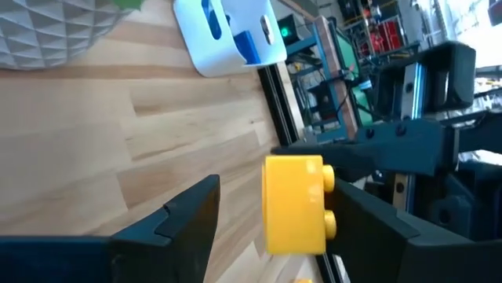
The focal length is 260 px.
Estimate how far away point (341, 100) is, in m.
1.491
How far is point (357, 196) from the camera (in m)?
0.084
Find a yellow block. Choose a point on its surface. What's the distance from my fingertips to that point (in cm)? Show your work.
Where the fingertips would meet: at (276, 188), depth ≈ 11.0 cm
Yellow block: at (300, 224), depth ≈ 8.1 cm
Ahead = object depth - fingertip depth = 8.1 - 11.0 = -2.9 cm
Right of the fingertips ≈ 0.5 cm
Down from the fingertips ≈ 0.7 cm
Distance = sqrt(ahead^2 + right^2 + down^2) = sqrt((-2.9)^2 + 0.5^2 + 0.7^2) = 3.0 cm
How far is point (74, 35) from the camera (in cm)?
16.9
